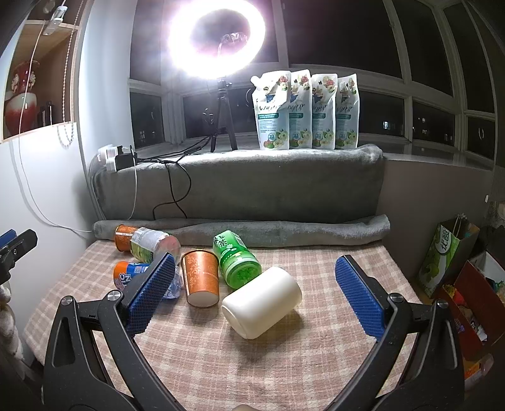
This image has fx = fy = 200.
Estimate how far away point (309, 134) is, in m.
0.493
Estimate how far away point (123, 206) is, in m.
0.488
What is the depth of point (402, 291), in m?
0.239
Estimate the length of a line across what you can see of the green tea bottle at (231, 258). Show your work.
True size ~ 6.1 cm
Endpoints: (218, 268), (247, 248)
Size in pixels = sqrt((247 - 218)**2 + (268 - 248)**2) = 35 px
